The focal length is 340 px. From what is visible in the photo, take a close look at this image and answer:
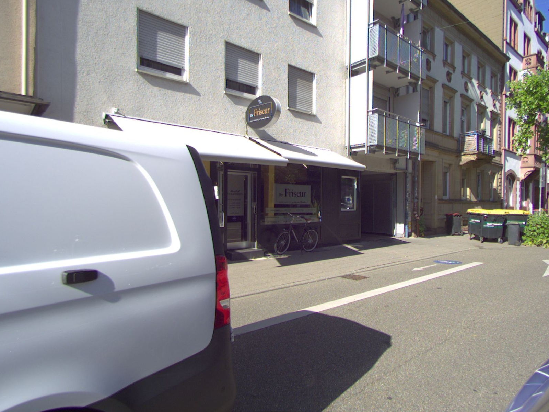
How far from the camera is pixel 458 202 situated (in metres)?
18.2

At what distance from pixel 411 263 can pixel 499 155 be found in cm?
1785

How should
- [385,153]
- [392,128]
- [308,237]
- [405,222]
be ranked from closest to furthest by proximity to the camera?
[308,237] < [392,128] < [385,153] < [405,222]

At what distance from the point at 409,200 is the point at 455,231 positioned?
3658 millimetres

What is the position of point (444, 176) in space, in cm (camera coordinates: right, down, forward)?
(855, -144, 1706)

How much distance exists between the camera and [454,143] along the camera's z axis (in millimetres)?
17842

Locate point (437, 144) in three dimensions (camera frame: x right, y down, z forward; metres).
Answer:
(7.92, -2.86, 16.41)

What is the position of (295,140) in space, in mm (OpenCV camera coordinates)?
(660, -1948, 10476)

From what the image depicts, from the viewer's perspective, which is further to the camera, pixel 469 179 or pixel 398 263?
pixel 469 179

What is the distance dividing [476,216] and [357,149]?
22.2ft

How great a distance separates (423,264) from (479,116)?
599 inches

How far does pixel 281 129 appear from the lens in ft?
33.3

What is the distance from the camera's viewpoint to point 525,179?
88.8ft

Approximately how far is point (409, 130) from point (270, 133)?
222 inches

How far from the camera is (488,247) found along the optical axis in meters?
12.8

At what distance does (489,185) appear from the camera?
2121cm

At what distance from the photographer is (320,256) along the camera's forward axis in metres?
9.58

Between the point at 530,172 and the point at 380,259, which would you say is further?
the point at 530,172

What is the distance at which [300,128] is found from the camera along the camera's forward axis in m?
10.6

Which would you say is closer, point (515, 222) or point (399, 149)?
point (399, 149)

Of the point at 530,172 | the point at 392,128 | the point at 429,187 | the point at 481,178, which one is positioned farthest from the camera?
the point at 530,172

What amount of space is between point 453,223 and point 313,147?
395 inches

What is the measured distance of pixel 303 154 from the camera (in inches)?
346
